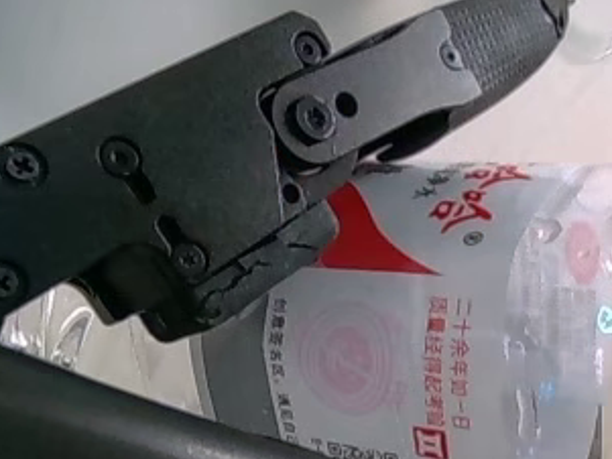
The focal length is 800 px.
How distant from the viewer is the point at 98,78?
210 millimetres

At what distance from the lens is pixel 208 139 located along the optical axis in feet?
0.290

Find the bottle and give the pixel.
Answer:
[572, 370]

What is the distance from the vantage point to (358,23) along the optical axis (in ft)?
0.871

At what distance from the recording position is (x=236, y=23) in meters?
0.233
